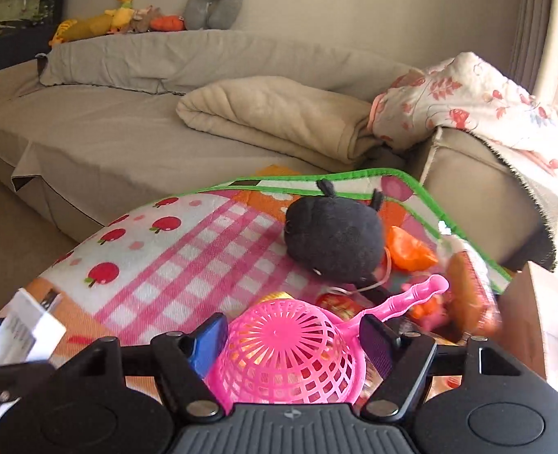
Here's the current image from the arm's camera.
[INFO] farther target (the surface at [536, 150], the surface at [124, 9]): the surface at [124, 9]
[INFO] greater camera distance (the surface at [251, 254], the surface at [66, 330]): the surface at [251, 254]
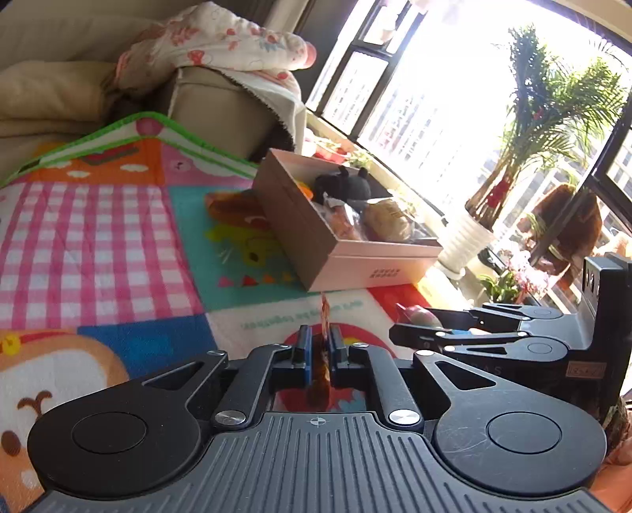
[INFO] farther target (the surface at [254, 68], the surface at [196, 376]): the surface at [254, 68]
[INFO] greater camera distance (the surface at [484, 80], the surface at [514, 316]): the surface at [484, 80]
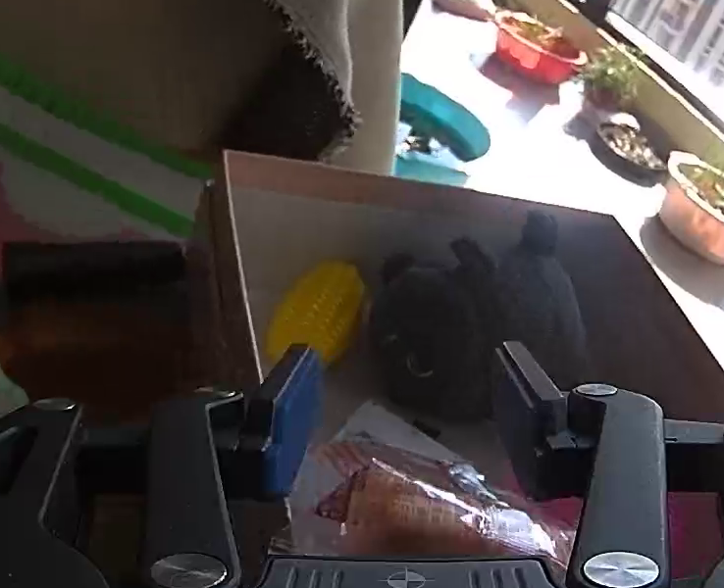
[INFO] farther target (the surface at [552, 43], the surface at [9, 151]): the surface at [552, 43]
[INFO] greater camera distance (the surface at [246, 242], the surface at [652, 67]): the surface at [652, 67]
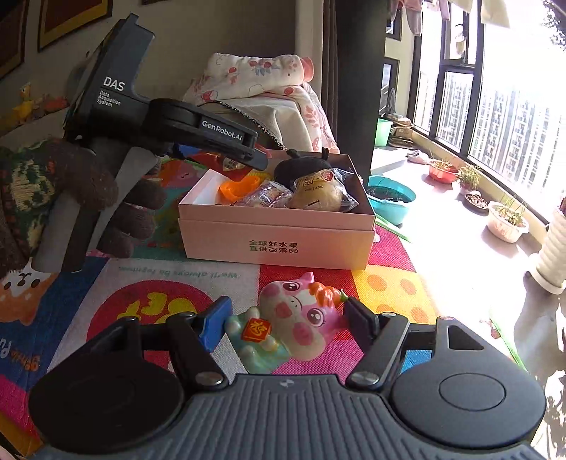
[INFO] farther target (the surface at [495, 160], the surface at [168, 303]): the surface at [495, 160]
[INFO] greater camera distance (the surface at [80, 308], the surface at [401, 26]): the surface at [401, 26]
